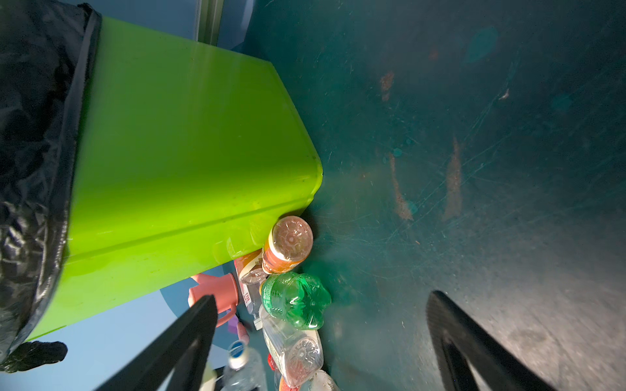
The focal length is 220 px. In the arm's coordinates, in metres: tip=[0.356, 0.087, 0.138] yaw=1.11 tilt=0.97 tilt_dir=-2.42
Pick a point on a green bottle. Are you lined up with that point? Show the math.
Green bottle: pixel (296, 297)
Going straight down, the gripper lands at: (444, 233)
Gap right in the image ≈ -0.142 m
Gap up in the image ≈ -0.111 m
Image right, in the arm's axes = (cos(yaw), sin(yaw)) = (cos(1.11), sin(1.11)) = (0.445, 0.896)
Image up, in the arm's axes = (-sin(yaw), cos(yaw)) = (-0.896, 0.445)
Move = gap right · image right + gap up · image up = -0.142 · (0.445, 0.896) + (-0.111) · (-0.896, 0.445) = (0.036, -0.177) m
New position = tip + move = (0.356, 0.087) + (0.036, -0.177) = (0.392, -0.090) m
Length of the move = √(0.036² + (-0.177)²) = 0.181 m
Lined up (within 0.02 m)? 0.181 ≥ 0.02, so no
